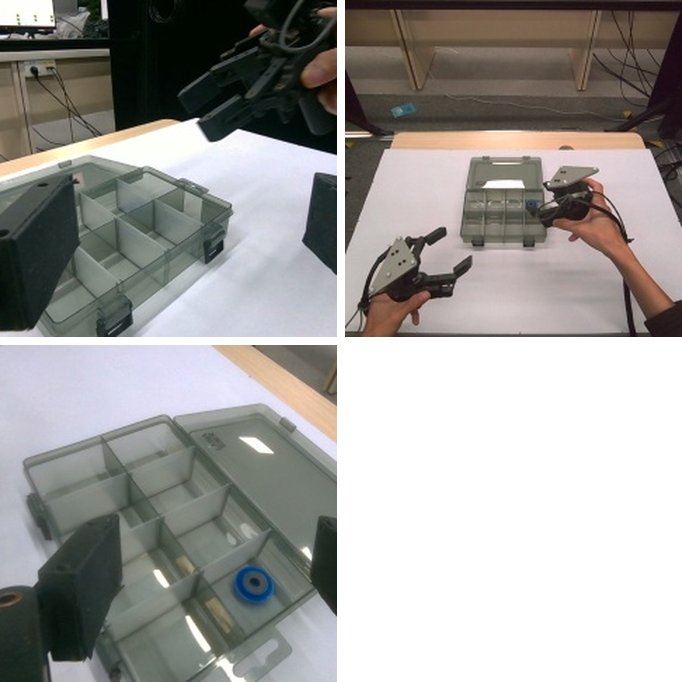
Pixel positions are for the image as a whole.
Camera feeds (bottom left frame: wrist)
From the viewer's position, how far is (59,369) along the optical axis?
0.389m

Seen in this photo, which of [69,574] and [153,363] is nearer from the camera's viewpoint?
[69,574]

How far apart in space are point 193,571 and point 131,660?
6.9 cm

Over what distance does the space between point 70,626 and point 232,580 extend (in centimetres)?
17.9

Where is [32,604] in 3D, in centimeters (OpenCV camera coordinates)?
(-2.7, 1.8, 6.3)

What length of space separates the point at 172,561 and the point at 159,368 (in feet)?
0.952

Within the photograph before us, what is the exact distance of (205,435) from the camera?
0.311m

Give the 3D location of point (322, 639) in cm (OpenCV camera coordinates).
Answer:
(11.0, 9.0, 21.0)

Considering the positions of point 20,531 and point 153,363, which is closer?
point 20,531

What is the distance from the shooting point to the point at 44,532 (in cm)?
23.4

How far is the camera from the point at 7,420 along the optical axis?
0.329 m

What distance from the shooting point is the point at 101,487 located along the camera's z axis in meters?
0.233

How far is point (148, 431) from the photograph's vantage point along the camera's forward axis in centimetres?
28.0

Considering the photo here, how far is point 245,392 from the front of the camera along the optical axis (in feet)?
1.275

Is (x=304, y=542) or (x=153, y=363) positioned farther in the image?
(x=153, y=363)

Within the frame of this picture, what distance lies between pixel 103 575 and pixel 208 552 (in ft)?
0.560

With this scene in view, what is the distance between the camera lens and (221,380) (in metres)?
0.401
